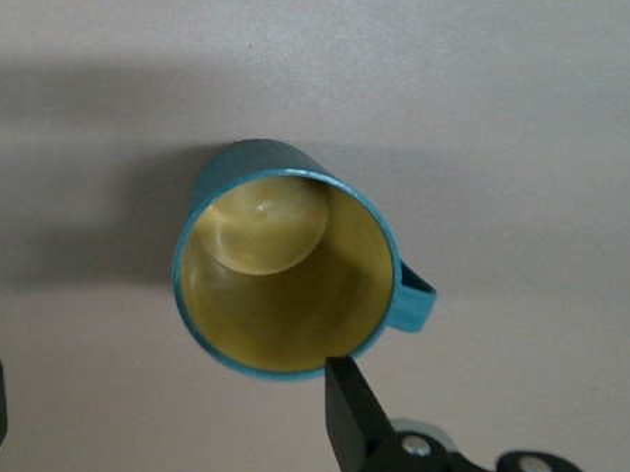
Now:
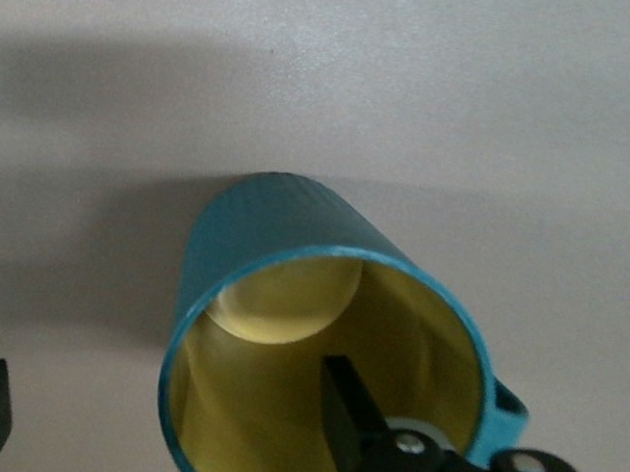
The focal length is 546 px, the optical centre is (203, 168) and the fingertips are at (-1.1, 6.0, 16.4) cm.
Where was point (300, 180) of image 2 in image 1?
[274, 143]
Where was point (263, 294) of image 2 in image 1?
[251, 236]
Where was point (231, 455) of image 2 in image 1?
[235, 339]
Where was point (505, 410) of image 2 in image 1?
[414, 288]
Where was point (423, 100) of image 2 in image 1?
[369, 79]
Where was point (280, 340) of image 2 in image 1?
[268, 272]
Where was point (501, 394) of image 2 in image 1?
[408, 274]
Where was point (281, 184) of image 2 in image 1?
[260, 145]
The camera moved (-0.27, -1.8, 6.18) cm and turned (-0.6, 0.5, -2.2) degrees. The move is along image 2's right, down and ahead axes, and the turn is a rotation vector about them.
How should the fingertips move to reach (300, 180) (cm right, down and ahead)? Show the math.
Same point in image 1: (274, 143)
Lens distortion: small
Without the rotation = (274, 143) rotated by (0.6, -0.5, 2.2) degrees = (270, 140)
Shift in y = 140 - 180 = -40 px
Pixels from centre = 140 - 168 = -28 px
Depth = (focal length × move down - pixels from centre × move ahead) / shift = (546 × (-1.8) - (-28) × 6.18) / (-40) = (-982.8 - (-173.04)) / (-40) = -809.76 / (-40) = 20.2 cm
Right of the camera = (x - centre x) × depth / focal length = (300 - 203) × 20.2 / 546 = 3.6 cm
Down from the camera = (y - centre y) × depth / focal length = (180 - 168) × 20.2 / 546 = 0.4 cm
Offset = (right, down, depth) - fingertips = (3.6, 0.4, 20.2) - (-1.1, 6.0, 16.4) = (4.7, -5.6, 3.8) cm
Would the fingertips close on that exact spot? no
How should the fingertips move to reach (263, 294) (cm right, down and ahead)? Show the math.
Same point in image 1: (251, 236)
Lens distortion: small
Without the rotation = (251, 236) rotated by (0.6, -0.5, 2.2) degrees = (244, 232)
Shift in y = 232 - 294 = -62 px
Pixels from centre = 232 - 168 = 64 px
Depth = (focal length × move down - pixels from centre × move ahead) / shift = (546 × (-1.8) - 64 × 6.18) / (-62) = (-982.8 - 395.52) / (-62) = -1378.32 / (-62) = 22.2 cm
Right of the camera = (x - centre x) × depth / focal length = (263 - 203) × 22.2 / 546 = 2.4 cm
Down from the camera = (y - centre y) × depth / focal length = (294 - 168) × 22.2 / 546 = 5.1 cm
Offset = (right, down, depth) - fingertips = (2.4, 5.1, 22.2) - (-1.1, 6.0, 16.4) = (3.5, -0.9, 5.8) cm
Would the fingertips close on that exact spot? no
